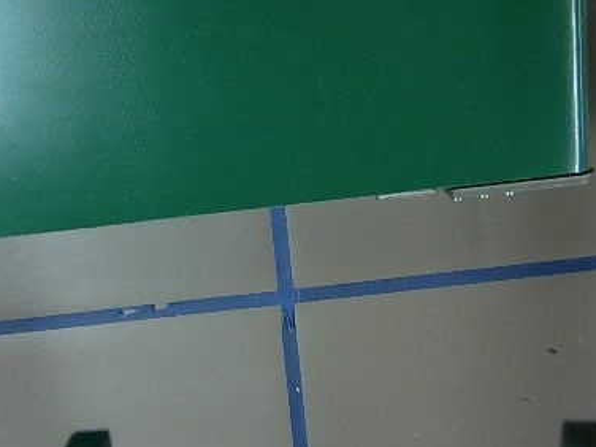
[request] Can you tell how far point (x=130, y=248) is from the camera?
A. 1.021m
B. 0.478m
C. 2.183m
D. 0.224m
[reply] B. 0.478m
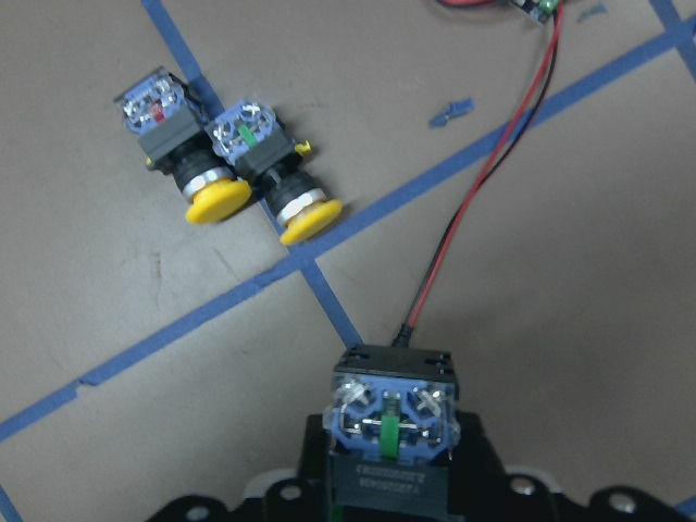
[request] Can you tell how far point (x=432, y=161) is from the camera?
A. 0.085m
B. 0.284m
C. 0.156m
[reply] B. 0.284m
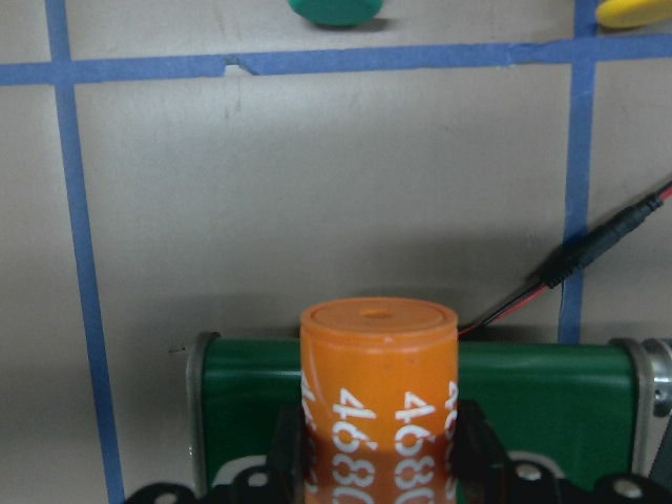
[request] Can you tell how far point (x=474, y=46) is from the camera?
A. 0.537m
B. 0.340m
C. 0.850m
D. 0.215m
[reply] D. 0.215m
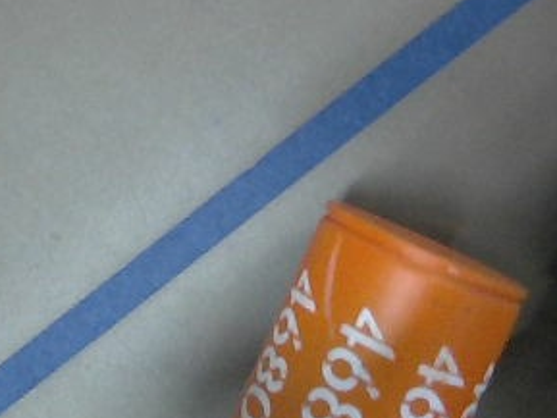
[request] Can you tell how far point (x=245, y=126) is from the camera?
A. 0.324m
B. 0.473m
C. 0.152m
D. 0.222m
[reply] D. 0.222m
